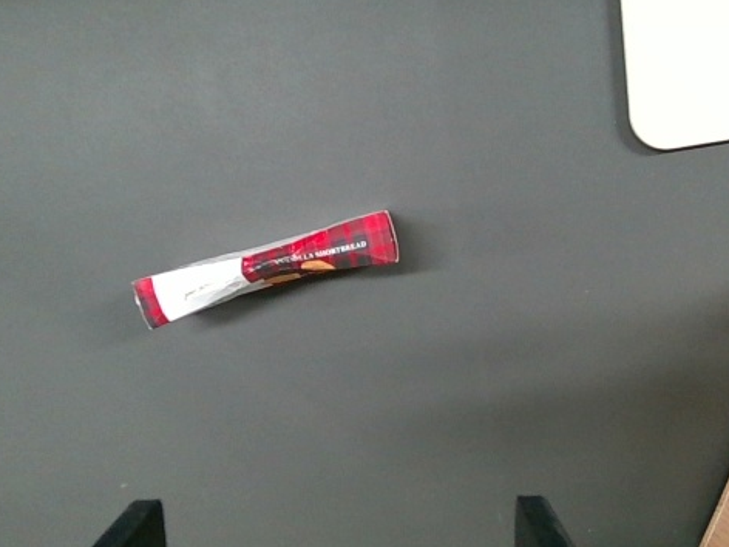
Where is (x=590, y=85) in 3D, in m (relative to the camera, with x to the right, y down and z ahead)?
(0.205, -0.169, 0.546)

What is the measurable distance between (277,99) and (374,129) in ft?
0.300

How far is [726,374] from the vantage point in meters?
0.579

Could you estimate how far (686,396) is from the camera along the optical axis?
0.582 metres

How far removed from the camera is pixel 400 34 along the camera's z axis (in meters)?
0.544

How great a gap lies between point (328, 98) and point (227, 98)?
9.1 centimetres

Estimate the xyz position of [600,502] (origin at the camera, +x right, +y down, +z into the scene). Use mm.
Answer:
(244, 238, 599)

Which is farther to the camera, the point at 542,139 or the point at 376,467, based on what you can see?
the point at 376,467

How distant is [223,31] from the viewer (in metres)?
0.547

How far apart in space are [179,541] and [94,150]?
39.9cm

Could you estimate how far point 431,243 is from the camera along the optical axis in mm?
567

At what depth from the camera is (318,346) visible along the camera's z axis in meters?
0.582

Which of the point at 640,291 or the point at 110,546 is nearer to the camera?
the point at 110,546

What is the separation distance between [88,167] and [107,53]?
0.337 feet

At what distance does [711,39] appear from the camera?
537 mm

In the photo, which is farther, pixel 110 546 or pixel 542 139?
pixel 542 139

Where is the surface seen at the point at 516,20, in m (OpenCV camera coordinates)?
(0.135, -0.223, 0.541)

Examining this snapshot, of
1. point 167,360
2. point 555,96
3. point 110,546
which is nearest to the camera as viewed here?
point 110,546

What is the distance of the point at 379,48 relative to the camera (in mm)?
546

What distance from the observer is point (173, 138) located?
55.9 centimetres

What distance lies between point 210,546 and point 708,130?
2.085 ft

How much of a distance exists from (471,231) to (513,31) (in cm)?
17.9

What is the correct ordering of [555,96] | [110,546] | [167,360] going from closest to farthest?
[110,546], [555,96], [167,360]
